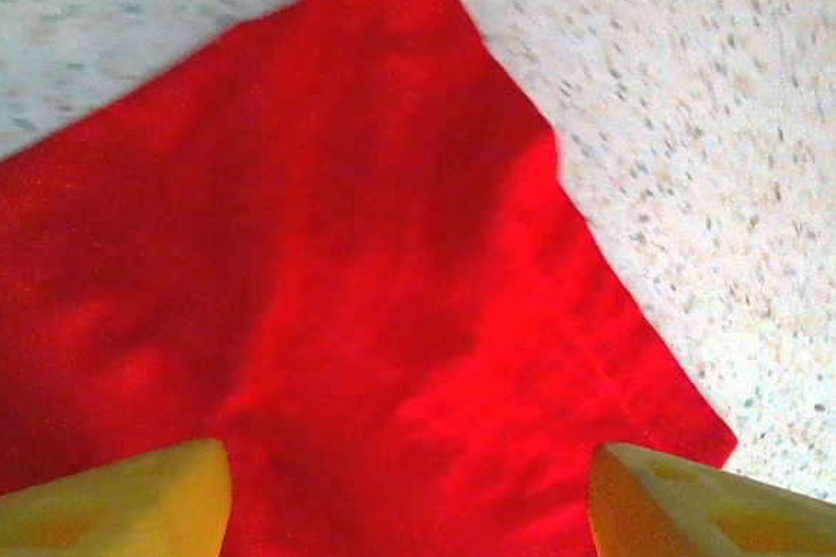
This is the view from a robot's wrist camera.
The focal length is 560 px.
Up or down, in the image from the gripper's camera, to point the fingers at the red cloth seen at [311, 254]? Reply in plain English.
Up in the wrist-cam view.
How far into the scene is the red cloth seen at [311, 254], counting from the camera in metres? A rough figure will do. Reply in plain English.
I'd say 0.14 metres.
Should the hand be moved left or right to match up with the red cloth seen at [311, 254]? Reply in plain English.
Should be left.
